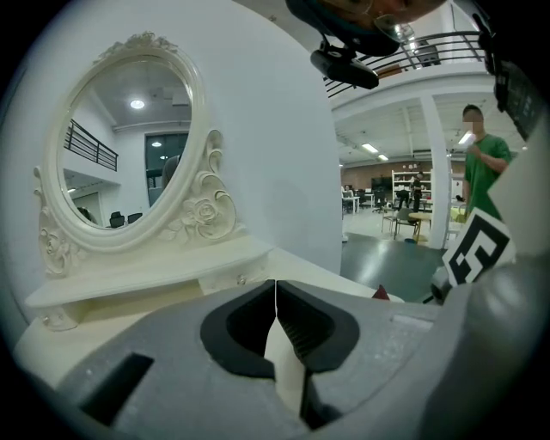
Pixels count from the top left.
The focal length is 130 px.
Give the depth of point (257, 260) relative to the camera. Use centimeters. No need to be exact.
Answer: 31 cm
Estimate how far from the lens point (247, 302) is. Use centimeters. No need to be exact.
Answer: 7 cm
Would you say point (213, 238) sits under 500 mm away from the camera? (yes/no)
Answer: yes
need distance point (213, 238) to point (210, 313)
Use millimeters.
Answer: 315 mm
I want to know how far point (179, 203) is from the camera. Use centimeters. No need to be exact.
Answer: 28 cm
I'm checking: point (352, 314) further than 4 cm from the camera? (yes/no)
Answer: yes
